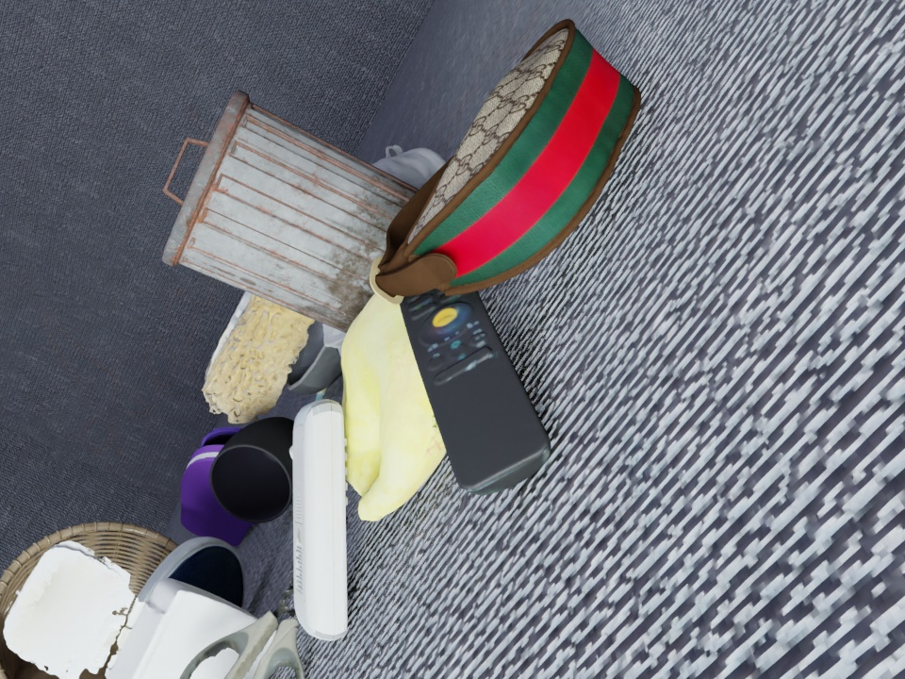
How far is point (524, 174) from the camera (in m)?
0.415
